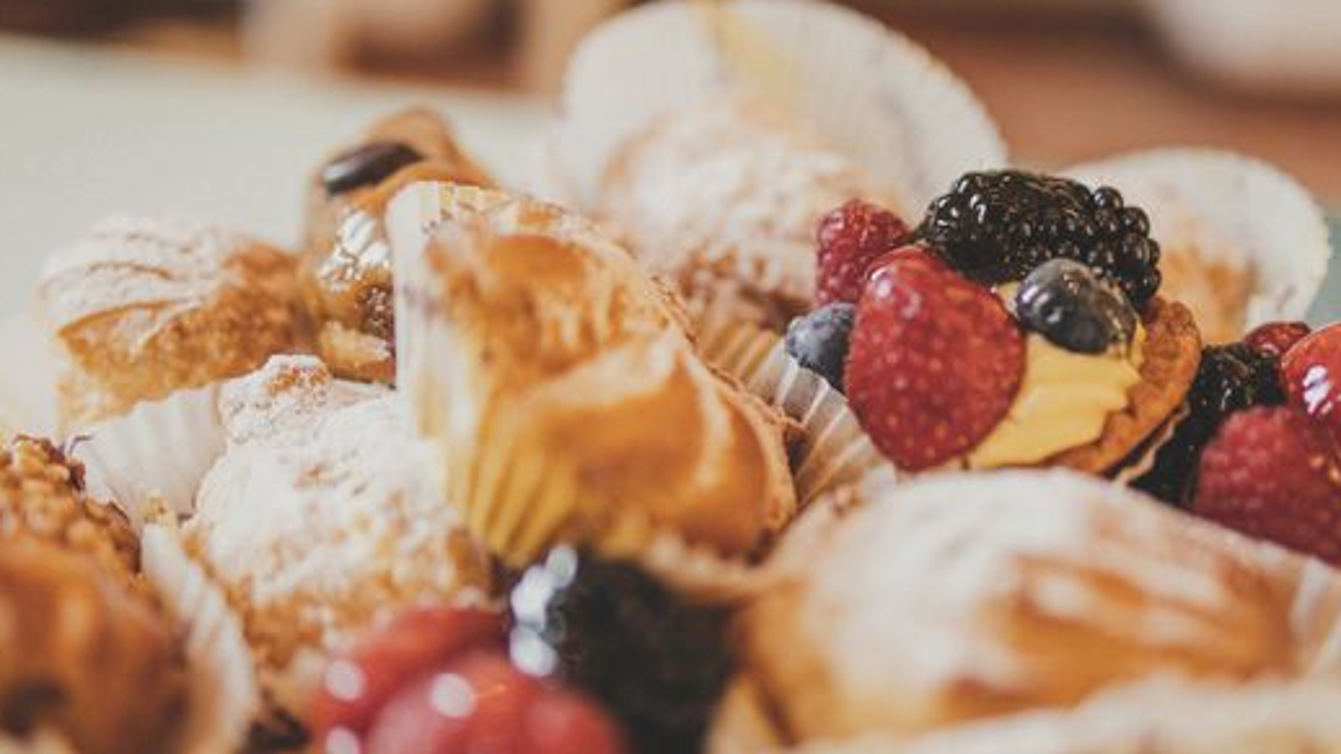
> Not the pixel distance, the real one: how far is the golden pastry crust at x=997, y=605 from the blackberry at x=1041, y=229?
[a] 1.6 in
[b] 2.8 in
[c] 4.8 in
b
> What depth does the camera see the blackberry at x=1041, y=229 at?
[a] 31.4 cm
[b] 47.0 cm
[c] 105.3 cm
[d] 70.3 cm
a
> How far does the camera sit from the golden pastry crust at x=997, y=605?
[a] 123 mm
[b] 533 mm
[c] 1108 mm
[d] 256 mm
d
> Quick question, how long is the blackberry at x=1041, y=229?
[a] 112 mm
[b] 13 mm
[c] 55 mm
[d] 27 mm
d
